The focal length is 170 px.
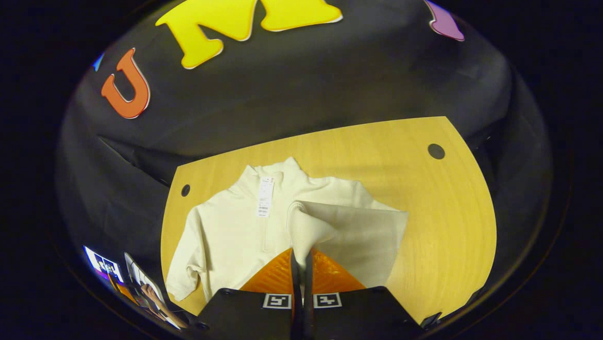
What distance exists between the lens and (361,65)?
305 millimetres

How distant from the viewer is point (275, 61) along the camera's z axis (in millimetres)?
300

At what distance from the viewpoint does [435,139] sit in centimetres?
40.2

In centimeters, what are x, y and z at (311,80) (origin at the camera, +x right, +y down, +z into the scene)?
(2.5, -25.3, 35.5)

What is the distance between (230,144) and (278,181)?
27.3 cm

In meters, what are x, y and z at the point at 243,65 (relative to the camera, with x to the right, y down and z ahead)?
(-0.135, -0.281, 0.298)

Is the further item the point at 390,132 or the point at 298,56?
the point at 390,132

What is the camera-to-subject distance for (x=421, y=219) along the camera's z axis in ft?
0.988

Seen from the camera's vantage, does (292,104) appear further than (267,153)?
No

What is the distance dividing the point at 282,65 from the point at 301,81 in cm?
6.9

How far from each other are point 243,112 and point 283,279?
470 millimetres

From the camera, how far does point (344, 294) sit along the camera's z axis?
2.36 inches

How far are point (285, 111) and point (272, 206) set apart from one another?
29.9 centimetres

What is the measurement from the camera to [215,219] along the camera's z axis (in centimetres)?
41.8

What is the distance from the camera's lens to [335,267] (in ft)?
0.333

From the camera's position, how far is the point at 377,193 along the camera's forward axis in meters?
0.368

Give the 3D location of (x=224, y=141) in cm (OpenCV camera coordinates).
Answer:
(-27.3, -11.7, 53.7)

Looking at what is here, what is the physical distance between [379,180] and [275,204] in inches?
10.66

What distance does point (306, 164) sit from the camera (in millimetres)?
461

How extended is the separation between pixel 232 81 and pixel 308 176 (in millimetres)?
346

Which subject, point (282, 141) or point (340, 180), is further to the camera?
point (282, 141)
